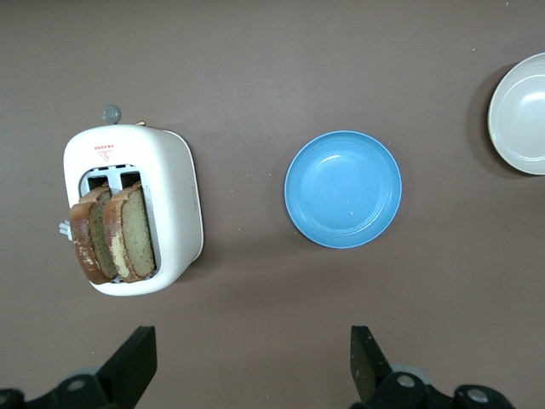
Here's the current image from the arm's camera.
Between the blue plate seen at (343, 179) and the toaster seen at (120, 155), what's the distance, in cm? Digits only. 34.8
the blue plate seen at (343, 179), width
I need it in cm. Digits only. 19.8
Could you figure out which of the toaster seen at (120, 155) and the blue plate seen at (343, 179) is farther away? blue plate
